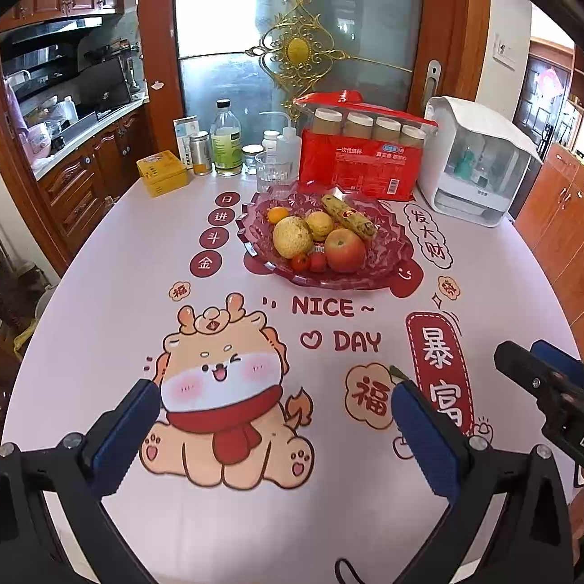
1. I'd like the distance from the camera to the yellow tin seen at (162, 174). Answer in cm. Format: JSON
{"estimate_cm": 55.9}
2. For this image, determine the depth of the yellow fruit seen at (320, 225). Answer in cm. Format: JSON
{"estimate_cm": 43.8}
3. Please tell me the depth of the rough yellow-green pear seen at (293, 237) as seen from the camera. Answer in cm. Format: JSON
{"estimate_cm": 39.9}
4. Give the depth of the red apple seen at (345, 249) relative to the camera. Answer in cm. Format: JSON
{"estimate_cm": 39.1}
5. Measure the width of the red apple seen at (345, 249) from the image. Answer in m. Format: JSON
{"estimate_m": 0.064}
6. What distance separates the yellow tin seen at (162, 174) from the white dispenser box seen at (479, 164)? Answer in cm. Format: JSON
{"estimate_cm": 74.1}
